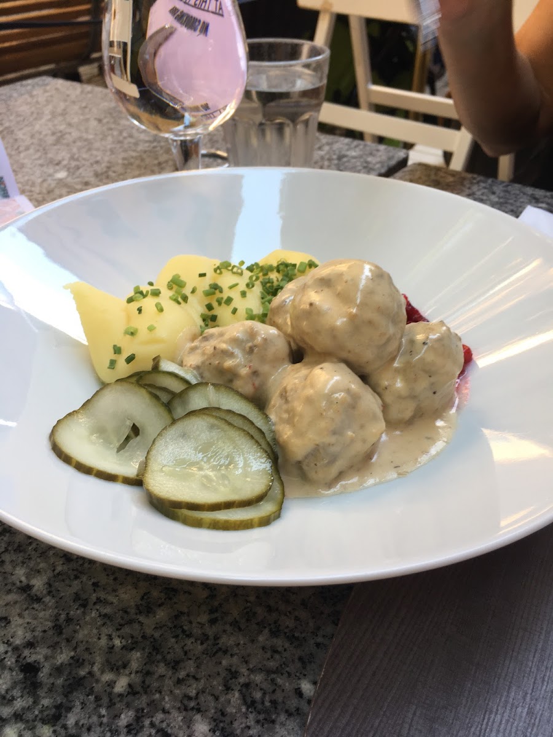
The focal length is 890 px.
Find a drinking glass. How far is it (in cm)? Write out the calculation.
Pixel: (279, 104)
Opposite edges: (260, 165), (298, 40)
Apparent size = √((298 − 260)² + (165 − 40)²) = 131 px
Actual size ≈ 8.0 cm
Distance = focal length × actual size ÷ apparent size = 890 × 8.0 ÷ 131 = 54.4 cm
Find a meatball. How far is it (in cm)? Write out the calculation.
Pixel: (324, 419)
Opposite edges: (306, 364), (340, 471)
Apparent size = √((340 − 306)² + (471 − 364)²) = 112 px
Actual size ≈ 4.2 cm
Distance = focal length × actual size ÷ apparent size = 890 × 4.2 ÷ 112 = 33.4 cm
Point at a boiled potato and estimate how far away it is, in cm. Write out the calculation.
Pixel: (130, 328)
Opposite edges: (82, 324), (198, 335)
Apparent size = √((198 − 82)² + (335 − 324)²) = 117 px
Actual size ≈ 5.1 cm
Distance = focal length × actual size ÷ apparent size = 890 × 5.1 ÷ 117 = 38.8 cm
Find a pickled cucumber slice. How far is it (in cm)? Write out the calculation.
Pixel: (231, 515)
Opposite edges: (158, 511), (281, 506)
Apparent size = √((281 − 158)² + (511 − 506)²) = 123 px
Actual size ≈ 4.2 cm
Distance = focal length × actual size ÷ apparent size = 890 × 4.2 ÷ 123 = 30.4 cm
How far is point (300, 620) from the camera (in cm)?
29.7
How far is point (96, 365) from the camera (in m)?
0.38
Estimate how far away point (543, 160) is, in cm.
64.2
